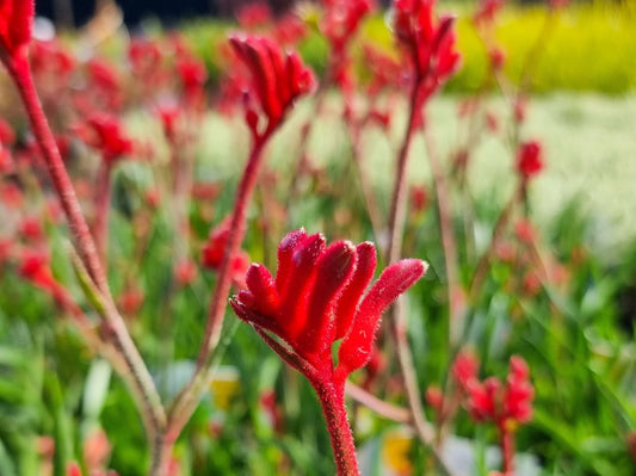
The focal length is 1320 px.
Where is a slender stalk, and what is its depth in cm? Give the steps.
Position in the image: (87, 254)
Edge pixels: (12, 61), (155, 433)
Apparent span = sqrt((155 - 12)^2 + (433 - 61)^2) = 399 px
Real span: about 13.1 cm
Distance = focal length * real span / apparent span = 1320 * 13.1 / 399 = 43.3 cm
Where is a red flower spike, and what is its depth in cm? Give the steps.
Position in the image: (321, 317)
Edge pixels: (316, 234), (340, 473)
Apparent span = sqrt((340 - 316)^2 + (473 - 234)^2) = 240 px
Real span: about 6.1 cm
Distance = focal length * real span / apparent span = 1320 * 6.1 / 240 = 33.5 cm
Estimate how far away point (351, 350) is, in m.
0.35
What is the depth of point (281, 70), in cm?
44.5
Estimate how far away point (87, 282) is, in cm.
42.9
